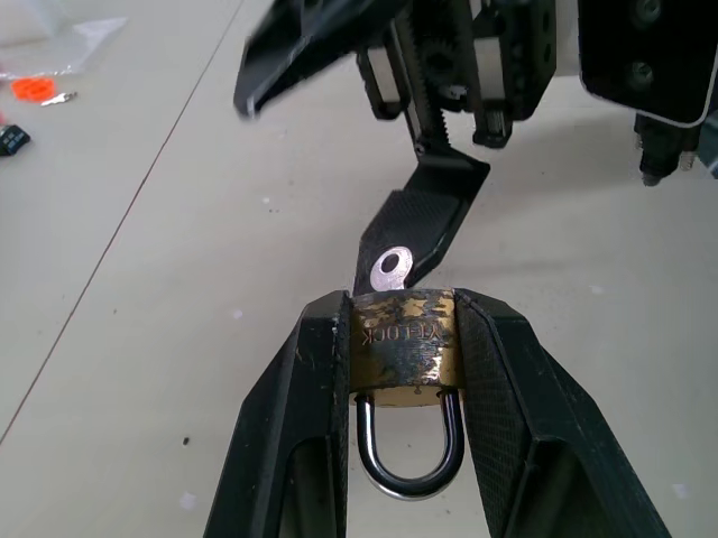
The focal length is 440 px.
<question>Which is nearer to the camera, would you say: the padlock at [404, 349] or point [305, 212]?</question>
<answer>The padlock at [404, 349]</answer>
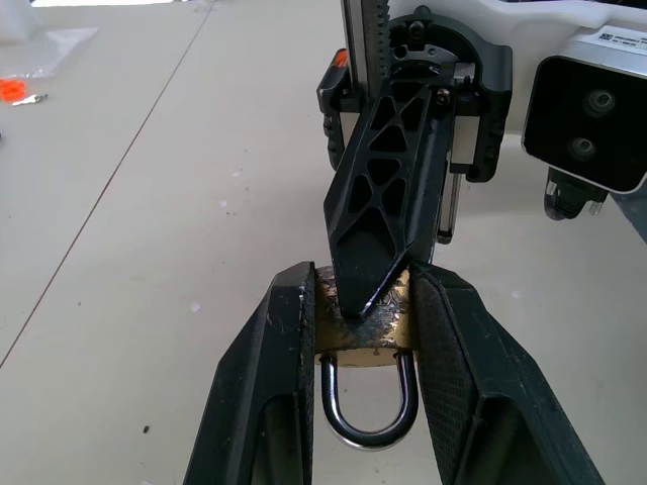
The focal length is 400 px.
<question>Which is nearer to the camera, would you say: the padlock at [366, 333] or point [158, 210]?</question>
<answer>The padlock at [366, 333]</answer>
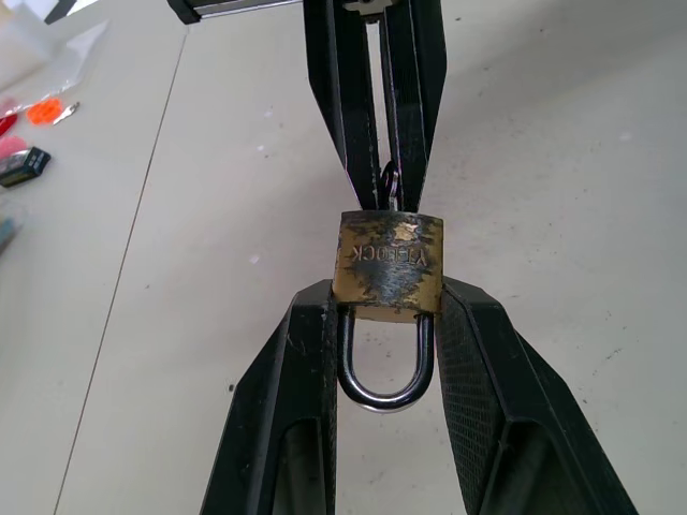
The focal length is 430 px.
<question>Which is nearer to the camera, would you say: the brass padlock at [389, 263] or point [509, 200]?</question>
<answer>The brass padlock at [389, 263]</answer>
